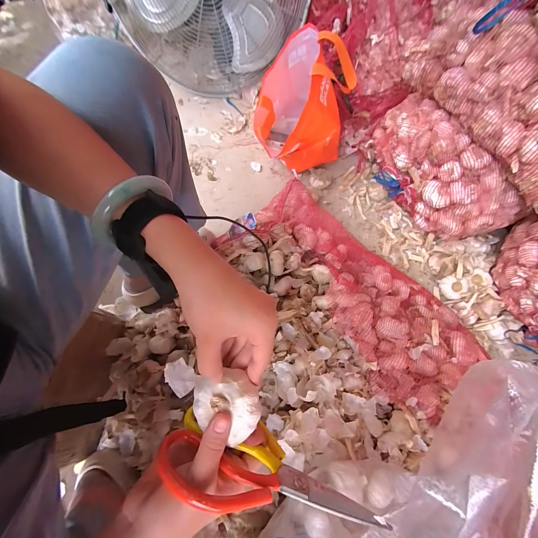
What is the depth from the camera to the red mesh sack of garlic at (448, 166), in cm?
60.8
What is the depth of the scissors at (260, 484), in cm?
22.5
